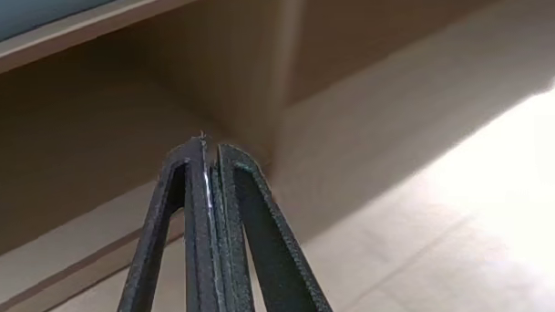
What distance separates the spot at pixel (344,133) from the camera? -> 1.194m
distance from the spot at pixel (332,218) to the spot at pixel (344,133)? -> 0.227m
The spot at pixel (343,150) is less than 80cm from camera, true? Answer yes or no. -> no
